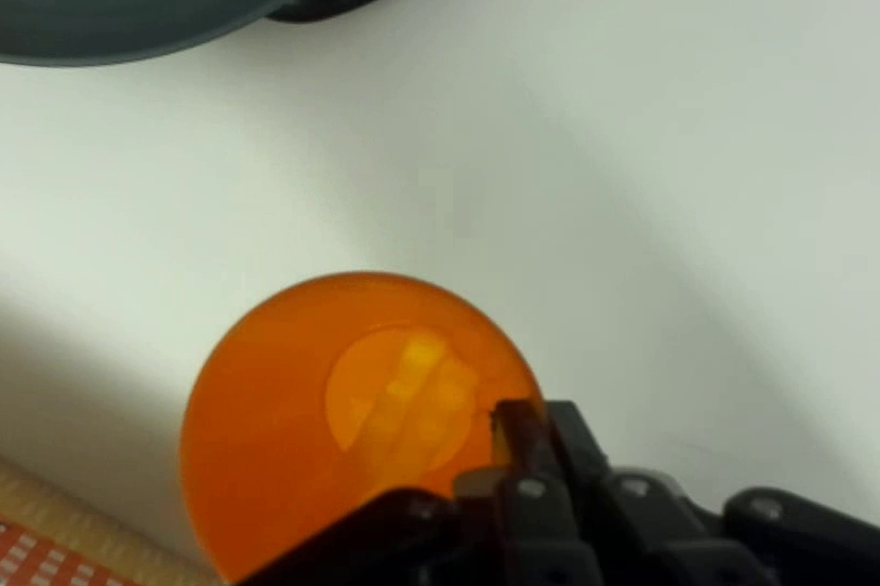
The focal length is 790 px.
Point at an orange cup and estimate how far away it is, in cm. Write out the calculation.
Position in the image: (309, 438)
Opposite edges: (180, 467), (505, 336)
Size in pixels = √((505 - 180)² + (467 - 336)²) = 350 px
Actual size ≈ 7.7 cm
Distance from the camera = focal length · actual size / size in pixels = 790 · 7.7 / 350 = 17.4 cm
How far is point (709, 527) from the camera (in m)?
0.125
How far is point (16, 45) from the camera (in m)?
0.225
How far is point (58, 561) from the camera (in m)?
0.261
